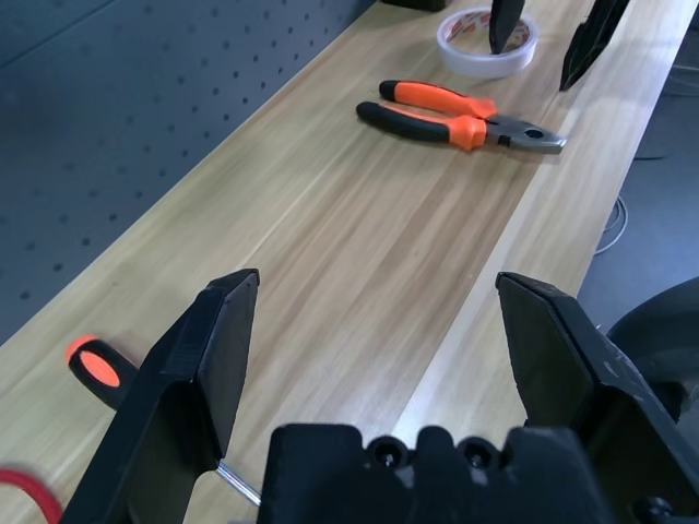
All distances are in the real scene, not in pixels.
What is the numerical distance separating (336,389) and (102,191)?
0.204 meters

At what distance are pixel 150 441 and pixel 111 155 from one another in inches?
10.42

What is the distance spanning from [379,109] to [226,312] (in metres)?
0.275

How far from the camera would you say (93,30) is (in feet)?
0.803

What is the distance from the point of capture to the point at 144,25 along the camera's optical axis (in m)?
0.267

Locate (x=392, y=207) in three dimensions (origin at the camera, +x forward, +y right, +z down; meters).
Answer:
(0.296, 0.031, -0.038)

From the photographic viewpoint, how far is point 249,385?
0.237 meters

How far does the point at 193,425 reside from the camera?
87 millimetres

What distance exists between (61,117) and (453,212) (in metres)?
0.244

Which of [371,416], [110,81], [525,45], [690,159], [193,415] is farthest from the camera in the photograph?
[690,159]

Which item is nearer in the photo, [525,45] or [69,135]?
[69,135]

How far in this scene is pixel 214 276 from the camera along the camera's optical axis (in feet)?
0.929

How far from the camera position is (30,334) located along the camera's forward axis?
0.275 m

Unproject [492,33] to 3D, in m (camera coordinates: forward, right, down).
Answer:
(0.355, 0.119, -0.190)

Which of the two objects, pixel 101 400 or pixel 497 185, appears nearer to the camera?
pixel 101 400

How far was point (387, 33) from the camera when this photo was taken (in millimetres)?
423

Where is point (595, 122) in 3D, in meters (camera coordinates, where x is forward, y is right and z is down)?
(0.319, 0.185, -0.105)

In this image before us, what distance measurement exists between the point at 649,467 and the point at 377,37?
43.4 centimetres

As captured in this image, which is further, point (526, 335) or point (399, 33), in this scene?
point (399, 33)

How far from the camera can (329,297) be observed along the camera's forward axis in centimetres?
26.2

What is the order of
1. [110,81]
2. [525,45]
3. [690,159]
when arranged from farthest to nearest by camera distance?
1. [690,159]
2. [525,45]
3. [110,81]

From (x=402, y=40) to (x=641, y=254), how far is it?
757 mm

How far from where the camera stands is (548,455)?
58 millimetres
